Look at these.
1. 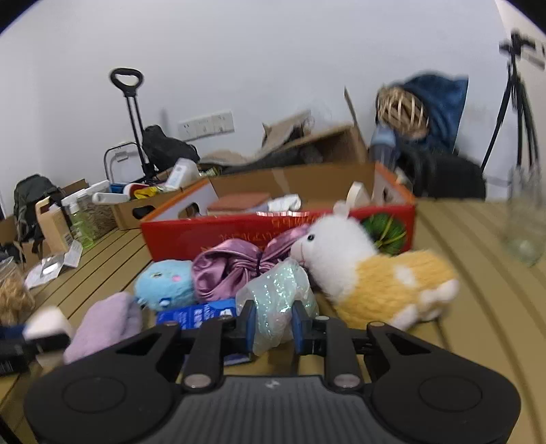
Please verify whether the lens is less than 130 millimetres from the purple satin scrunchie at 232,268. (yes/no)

No

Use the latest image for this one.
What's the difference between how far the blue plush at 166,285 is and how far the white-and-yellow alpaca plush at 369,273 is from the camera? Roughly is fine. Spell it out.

Sixty-five millimetres

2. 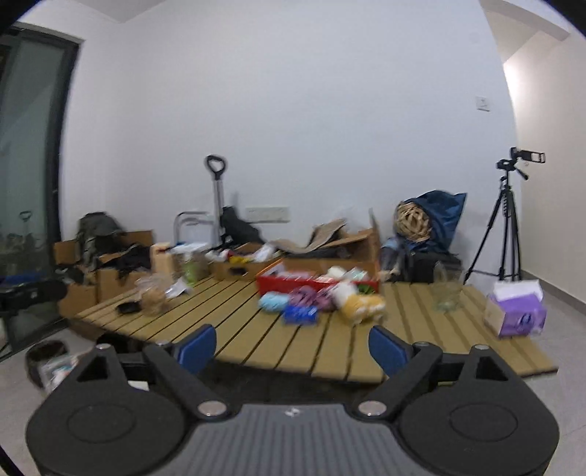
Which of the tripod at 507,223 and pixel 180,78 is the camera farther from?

Pixel 180,78

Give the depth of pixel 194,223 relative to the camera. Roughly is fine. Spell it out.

One thousand six hundred seventeen millimetres

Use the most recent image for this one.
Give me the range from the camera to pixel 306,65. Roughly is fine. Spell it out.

One thousand two hundred fifty-nine millimetres

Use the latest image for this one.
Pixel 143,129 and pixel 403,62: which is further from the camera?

Pixel 143,129

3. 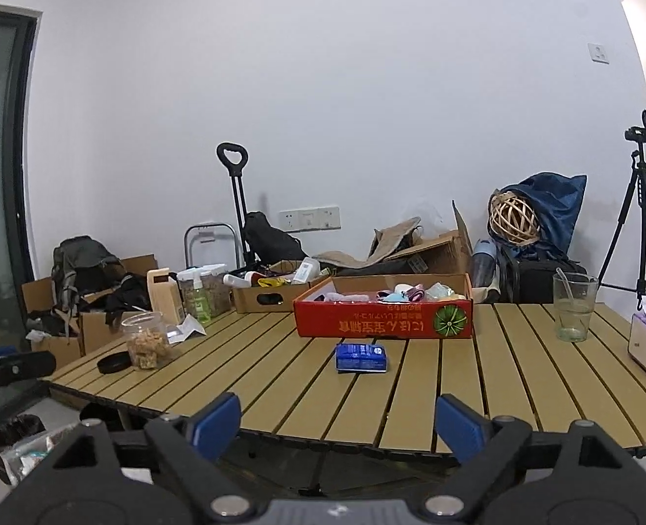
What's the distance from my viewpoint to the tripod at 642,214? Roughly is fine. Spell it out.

Eight hundred thirty-one millimetres

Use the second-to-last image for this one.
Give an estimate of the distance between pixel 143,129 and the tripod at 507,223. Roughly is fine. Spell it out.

Two thousand two hundred eighty-one millimetres

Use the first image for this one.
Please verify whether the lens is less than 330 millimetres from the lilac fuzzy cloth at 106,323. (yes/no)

Yes

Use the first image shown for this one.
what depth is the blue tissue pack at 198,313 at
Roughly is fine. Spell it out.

One hundred ninety-two millimetres

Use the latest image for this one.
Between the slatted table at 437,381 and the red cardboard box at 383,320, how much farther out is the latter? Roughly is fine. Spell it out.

One hundred seventy millimetres

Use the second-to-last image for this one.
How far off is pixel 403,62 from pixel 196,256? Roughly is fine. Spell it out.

One thousand four hundred eighty-seven millimetres

